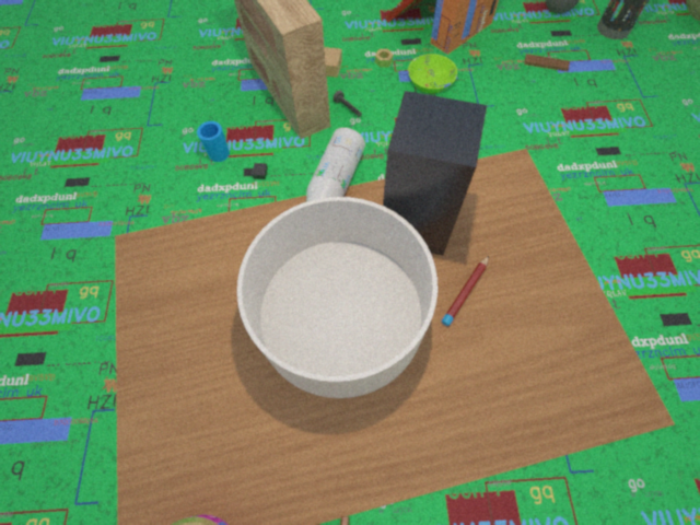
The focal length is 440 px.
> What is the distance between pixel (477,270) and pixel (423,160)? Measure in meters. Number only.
0.190
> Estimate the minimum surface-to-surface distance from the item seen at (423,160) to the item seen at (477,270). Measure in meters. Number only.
0.042
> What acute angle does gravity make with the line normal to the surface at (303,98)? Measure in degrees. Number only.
90
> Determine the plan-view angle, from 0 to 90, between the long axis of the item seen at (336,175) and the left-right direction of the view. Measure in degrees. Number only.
70
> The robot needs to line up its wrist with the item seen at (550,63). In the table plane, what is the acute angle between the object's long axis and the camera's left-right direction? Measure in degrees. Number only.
15
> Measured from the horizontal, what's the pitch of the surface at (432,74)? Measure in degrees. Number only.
0
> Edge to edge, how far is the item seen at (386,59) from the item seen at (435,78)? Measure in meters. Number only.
0.035
